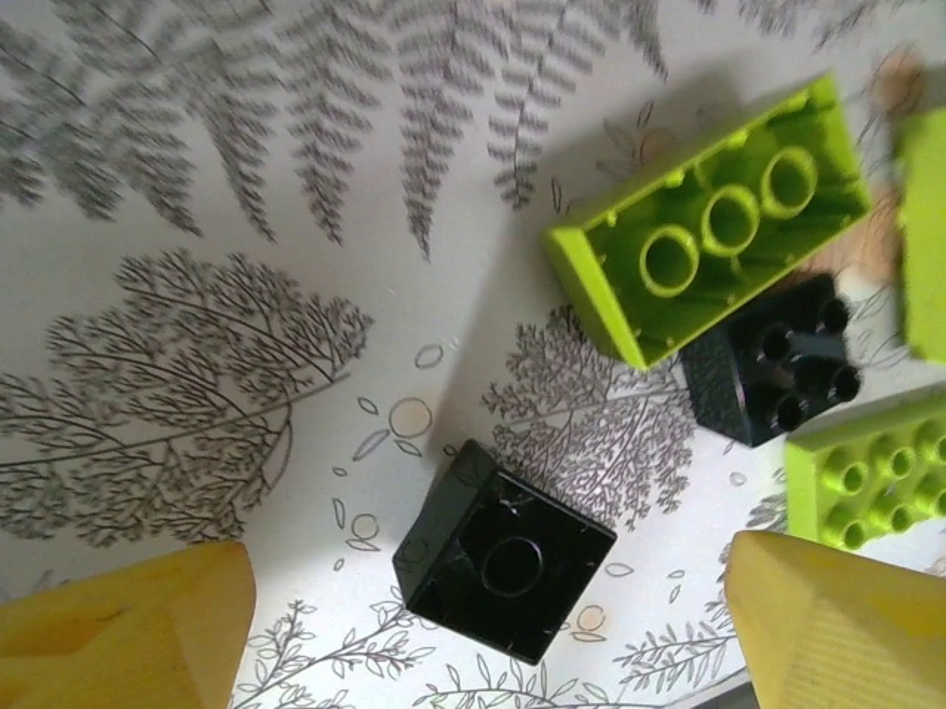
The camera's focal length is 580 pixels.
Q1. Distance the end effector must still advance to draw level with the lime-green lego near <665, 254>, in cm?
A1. 4.4

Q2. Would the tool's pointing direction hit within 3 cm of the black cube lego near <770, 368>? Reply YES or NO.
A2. NO.

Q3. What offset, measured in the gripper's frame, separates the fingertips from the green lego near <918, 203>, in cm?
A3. 11.1 right, 4.3 up and 7.9 forward

